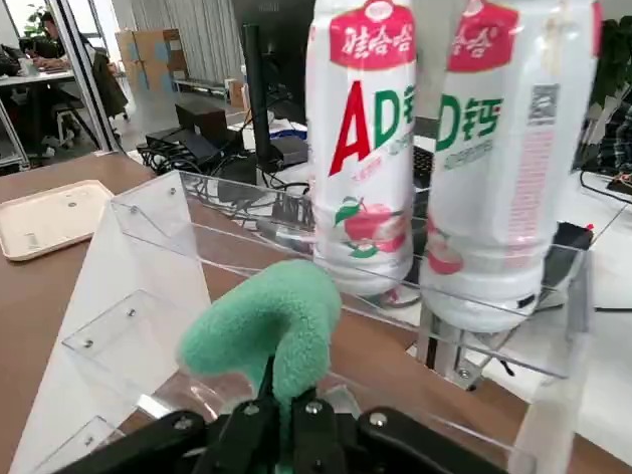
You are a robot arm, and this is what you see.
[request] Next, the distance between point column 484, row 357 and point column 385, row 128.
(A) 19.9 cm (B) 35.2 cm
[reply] B
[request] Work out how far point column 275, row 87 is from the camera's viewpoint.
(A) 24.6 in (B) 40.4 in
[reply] B
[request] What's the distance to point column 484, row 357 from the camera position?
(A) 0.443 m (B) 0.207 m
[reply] A
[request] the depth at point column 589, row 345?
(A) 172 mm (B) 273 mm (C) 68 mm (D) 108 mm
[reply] A
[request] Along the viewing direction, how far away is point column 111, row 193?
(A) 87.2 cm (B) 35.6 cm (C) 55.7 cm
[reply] A
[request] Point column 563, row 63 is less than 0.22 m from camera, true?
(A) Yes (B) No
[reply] A
